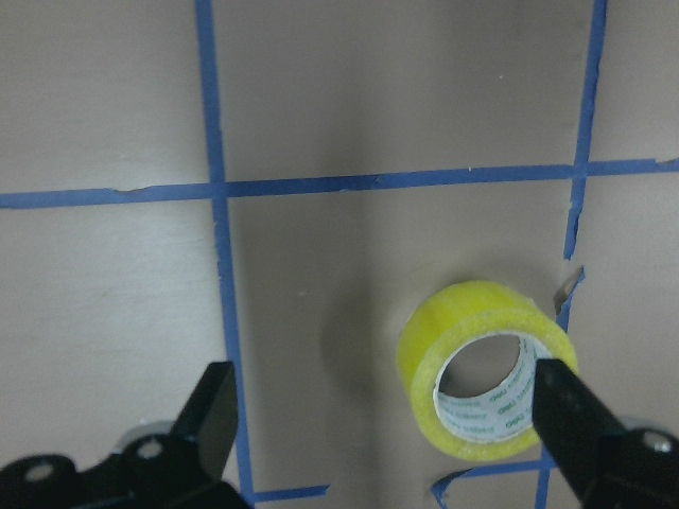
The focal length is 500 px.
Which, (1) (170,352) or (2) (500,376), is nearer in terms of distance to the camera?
(1) (170,352)

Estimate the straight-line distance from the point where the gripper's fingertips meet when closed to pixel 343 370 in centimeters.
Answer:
20.6

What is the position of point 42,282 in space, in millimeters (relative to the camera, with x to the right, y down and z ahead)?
(-195, 19, 316)

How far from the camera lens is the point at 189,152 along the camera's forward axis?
301 millimetres

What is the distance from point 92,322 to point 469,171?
0.877 ft

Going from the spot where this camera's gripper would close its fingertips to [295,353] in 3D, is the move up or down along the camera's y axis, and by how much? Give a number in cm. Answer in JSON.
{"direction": "down", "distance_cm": 3.3}

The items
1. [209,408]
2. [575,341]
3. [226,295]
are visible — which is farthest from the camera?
[575,341]

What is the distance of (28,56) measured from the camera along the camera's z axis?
0.276m

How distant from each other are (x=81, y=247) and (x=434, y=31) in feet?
0.837

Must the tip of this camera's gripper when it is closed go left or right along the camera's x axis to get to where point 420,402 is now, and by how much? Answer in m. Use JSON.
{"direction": "right", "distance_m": 0.035}

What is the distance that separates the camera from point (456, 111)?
1.023ft

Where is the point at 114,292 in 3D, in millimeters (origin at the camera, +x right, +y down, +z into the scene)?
(-152, 26, 323)

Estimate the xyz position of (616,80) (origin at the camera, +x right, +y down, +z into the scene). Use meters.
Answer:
(0.172, -0.111, 0.317)

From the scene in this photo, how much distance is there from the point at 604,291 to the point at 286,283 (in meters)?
0.231

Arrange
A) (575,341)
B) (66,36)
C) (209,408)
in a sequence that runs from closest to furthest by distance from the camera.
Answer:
(209,408) < (66,36) < (575,341)

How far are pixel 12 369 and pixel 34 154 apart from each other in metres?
0.147

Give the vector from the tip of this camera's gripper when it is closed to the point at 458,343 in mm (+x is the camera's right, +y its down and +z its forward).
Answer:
(57, 17, 147)

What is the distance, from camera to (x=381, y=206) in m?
0.325

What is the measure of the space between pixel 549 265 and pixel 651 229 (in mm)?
78

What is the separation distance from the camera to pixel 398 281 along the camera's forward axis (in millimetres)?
344

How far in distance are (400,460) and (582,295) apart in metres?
0.188

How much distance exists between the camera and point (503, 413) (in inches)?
14.12

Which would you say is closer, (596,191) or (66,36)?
(66,36)

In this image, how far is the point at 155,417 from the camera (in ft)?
1.159

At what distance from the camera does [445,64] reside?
30.3 centimetres

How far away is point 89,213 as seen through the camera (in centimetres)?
30.6
